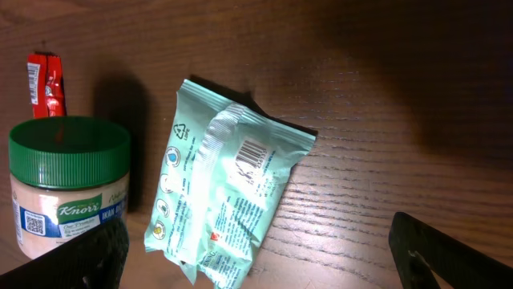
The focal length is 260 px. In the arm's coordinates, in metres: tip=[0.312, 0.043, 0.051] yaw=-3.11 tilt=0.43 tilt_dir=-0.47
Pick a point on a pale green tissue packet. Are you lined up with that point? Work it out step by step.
Pale green tissue packet: pixel (234, 152)
Going straight down, the gripper lands at: (294, 180)
Gap right in the image ~ -0.029 m
Gap up in the image ~ 0.019 m
Image right, in the arm's axes = (cos(yaw), sin(yaw)) = (cos(-3.11), sin(-3.11)) = (-1.000, -0.032)
Image up, in the arm's axes = (-sin(yaw), cos(yaw)) = (0.032, -1.000)
Move = gap right * image right + gap up * image up = -0.029 * (-1.000, -0.032) + 0.019 * (0.032, -1.000) = (0.030, -0.018) m
Target = tip + move = (0.312, 0.043) + (0.030, -0.018) = (0.342, 0.025) m
Length of the move = sqrt(0.030**2 + (-0.018)**2) = 0.035 m
Lined up (within 0.02 m)? 0.035 >= 0.02, so no
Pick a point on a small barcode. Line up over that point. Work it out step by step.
Small barcode: pixel (34, 220)
Going straight down, the gripper lands at: (294, 180)
Gap right in the image ~ -0.143 m
Gap up in the image ~ -0.024 m
Image right, in the arm's axes = (cos(yaw), sin(yaw)) = (cos(-3.11), sin(-3.11)) = (-1.000, -0.032)
Image up, in the arm's axes = (-sin(yaw), cos(yaw)) = (0.032, -1.000)
Move = gap right * image right + gap up * image up = -0.143 * (-1.000, -0.032) + (-0.024) * (0.032, -1.000) = (0.142, 0.029) m
Target = tip + move = (0.312, 0.043) + (0.142, 0.029) = (0.454, 0.072) m
Length of the move = sqrt(0.142**2 + 0.029**2) = 0.145 m
Lined up already (within 0.02 m)? 0.145 >= 0.02, so no
